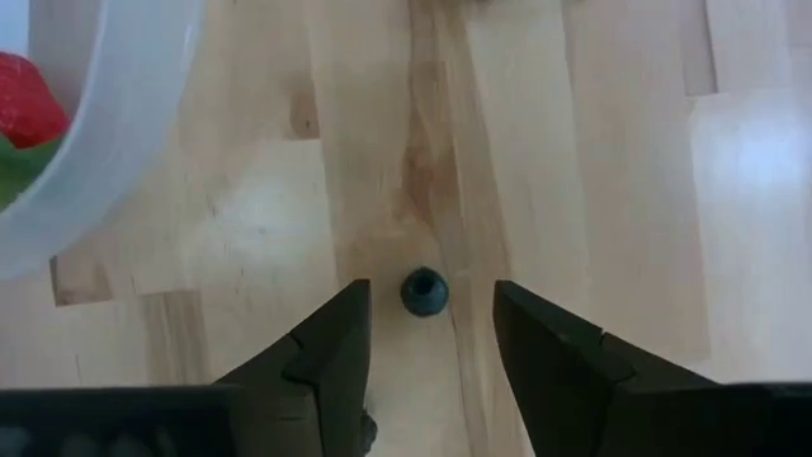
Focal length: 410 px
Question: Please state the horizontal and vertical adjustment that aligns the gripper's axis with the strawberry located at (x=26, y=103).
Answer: The gripper should go 10.6 centimeters left and 4.9 centimeters up.

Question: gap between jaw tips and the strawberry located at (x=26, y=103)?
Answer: Estimated at 11.8 centimeters.

